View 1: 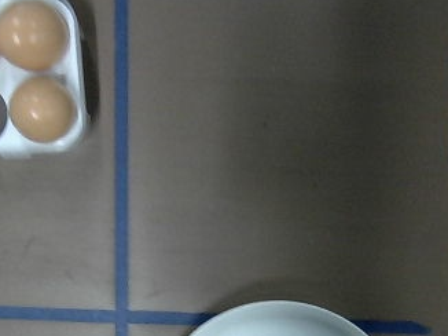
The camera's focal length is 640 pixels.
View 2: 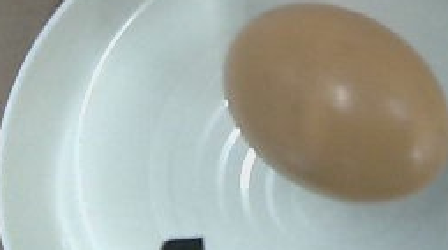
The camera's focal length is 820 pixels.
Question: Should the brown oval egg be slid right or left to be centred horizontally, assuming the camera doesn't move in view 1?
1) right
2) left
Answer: 1)

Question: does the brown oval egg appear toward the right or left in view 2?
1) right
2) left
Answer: 1)

